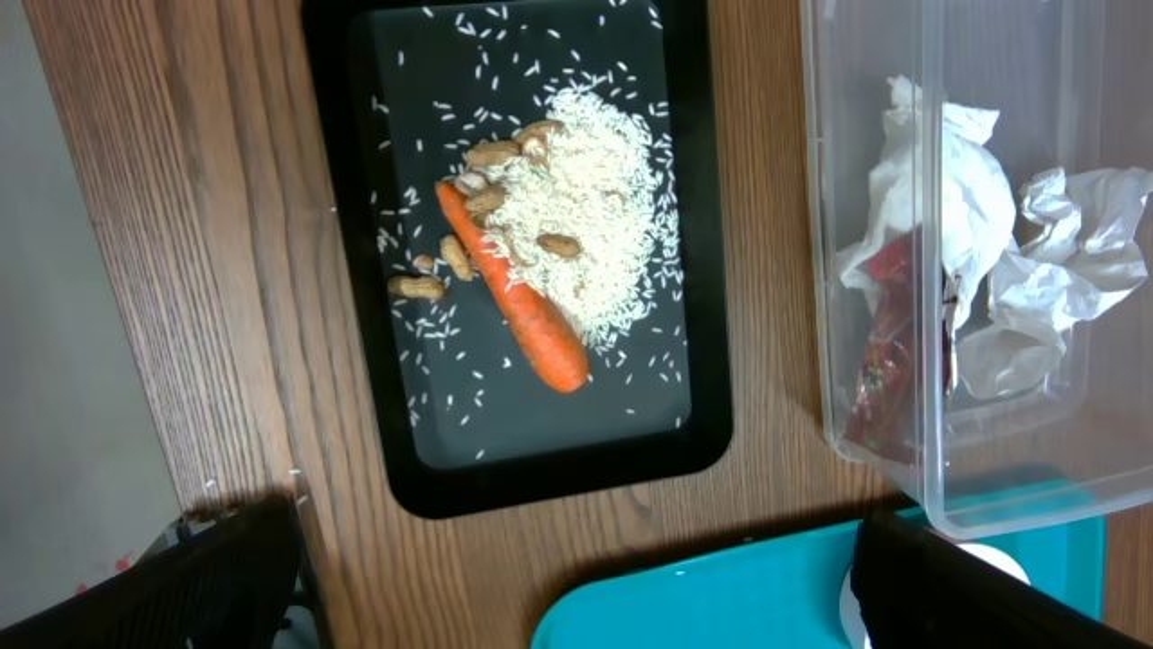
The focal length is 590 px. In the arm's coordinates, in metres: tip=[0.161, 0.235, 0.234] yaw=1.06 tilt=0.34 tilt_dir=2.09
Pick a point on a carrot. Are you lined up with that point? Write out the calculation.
Carrot: pixel (550, 345)
Spot straight below the gripper: (500, 317)
Error right in the image ≈ 0.025 m
Error up in the image ≈ -0.012 m
Image right, in the arm's axes = (cos(yaw), sin(yaw)) = (cos(1.06), sin(1.06)) = (0.489, 0.872)
Image up, in the arm's axes = (-sin(yaw), cos(yaw)) = (-0.872, 0.489)
Move = error right · image right + error up · image up = 0.025 · (0.489, 0.872) + (-0.012) · (-0.872, 0.489) = (0.023, 0.016) m
Target = tip + move = (0.161, 0.235) + (0.023, 0.016) = (0.184, 0.251) m
Distance to move = √(0.023² + 0.016²) = 0.028 m
Lined up (within 0.02 m)? 0.028 ≥ 0.02, so no
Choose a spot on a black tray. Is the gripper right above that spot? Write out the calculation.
Black tray: pixel (546, 444)
Spot straight below the gripper: (500, 317)
Error right in the image ≈ 0.027 m
Error up in the image ≈ -0.077 m
Image right, in the arm's axes = (cos(yaw), sin(yaw)) = (cos(1.06), sin(1.06)) = (0.489, 0.872)
Image up, in the arm's axes = (-sin(yaw), cos(yaw)) = (-0.872, 0.489)
Move = error right · image right + error up · image up = 0.027 · (0.489, 0.872) + (-0.077) · (-0.872, 0.489) = (0.080, -0.014) m
Target = tip + move = (0.161, 0.235) + (0.080, -0.014) = (0.241, 0.221) m
Distance to move = √(0.080² + (-0.014)²) = 0.081 m
Lined up (within 0.02 m)? 0.081 ≥ 0.02, so no
